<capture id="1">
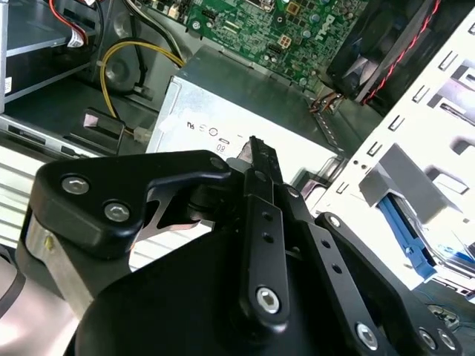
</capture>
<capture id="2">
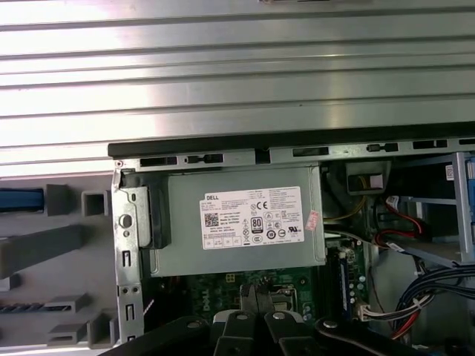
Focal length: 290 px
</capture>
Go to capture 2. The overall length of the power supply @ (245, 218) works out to 11.4 cm.
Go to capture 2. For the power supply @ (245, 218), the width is 7.5 cm.
